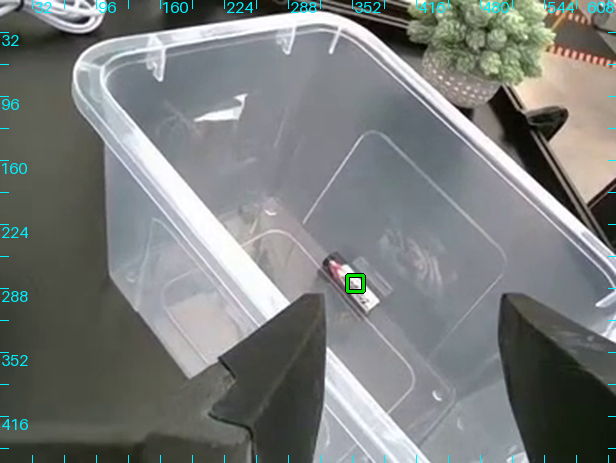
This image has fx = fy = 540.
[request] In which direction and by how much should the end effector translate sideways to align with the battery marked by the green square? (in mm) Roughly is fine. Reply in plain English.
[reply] Centering the tool tip on the battery marked by the green square calls for a sideways translation of 14 mm left.
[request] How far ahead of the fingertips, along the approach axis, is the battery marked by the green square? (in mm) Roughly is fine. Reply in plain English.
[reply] Depth-wise, along the approach, the battery marked by the green square lies in front of the fingers by 259 mm.
